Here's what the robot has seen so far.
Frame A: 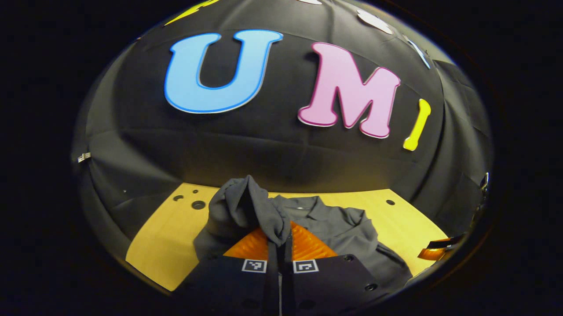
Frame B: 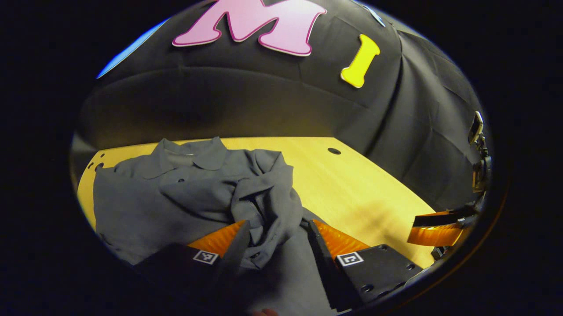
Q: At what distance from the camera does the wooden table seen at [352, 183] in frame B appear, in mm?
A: 356 mm
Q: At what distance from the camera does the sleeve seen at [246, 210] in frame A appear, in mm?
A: 121 mm
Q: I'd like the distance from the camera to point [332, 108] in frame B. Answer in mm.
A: 464 mm
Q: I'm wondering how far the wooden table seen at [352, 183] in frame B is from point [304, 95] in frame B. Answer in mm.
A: 327 mm
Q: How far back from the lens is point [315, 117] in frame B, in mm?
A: 478 mm
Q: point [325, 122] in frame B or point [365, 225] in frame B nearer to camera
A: Point [365, 225] in frame B
